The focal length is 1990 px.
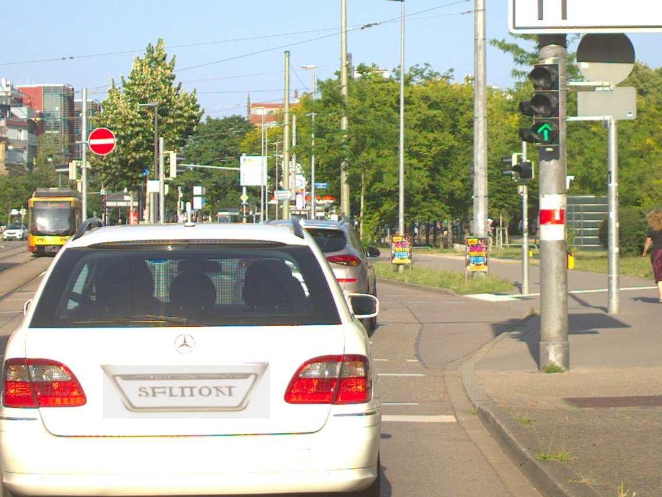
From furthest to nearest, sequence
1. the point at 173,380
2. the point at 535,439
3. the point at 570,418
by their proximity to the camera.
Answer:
1. the point at 570,418
2. the point at 535,439
3. the point at 173,380

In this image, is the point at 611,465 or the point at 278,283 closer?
the point at 278,283

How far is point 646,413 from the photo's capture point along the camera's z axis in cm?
1504

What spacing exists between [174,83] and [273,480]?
160ft

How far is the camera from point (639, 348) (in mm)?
22711

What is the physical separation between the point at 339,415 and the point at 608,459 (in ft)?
11.9

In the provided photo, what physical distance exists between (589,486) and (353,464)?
2.46 m

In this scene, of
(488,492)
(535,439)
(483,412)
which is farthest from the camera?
(483,412)

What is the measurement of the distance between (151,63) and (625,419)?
4439 cm

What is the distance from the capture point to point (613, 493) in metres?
10.2

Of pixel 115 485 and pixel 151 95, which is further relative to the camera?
pixel 151 95

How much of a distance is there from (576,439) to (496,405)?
357 cm

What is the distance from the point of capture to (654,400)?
1648 centimetres

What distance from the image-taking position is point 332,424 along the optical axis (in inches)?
331

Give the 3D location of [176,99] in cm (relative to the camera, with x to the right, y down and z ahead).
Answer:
(-439, -420, 5668)

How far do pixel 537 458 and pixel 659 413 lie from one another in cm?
308

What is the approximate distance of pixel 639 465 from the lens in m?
11.2

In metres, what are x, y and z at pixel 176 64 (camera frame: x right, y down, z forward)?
(-4.47, -5.28, 57.61)

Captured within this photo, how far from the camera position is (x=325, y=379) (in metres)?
8.36

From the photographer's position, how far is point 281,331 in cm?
855

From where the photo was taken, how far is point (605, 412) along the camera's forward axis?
15.2 metres

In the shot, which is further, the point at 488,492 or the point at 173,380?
the point at 488,492

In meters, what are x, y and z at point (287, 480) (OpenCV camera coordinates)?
(-0.18, 0.96, 8.29)
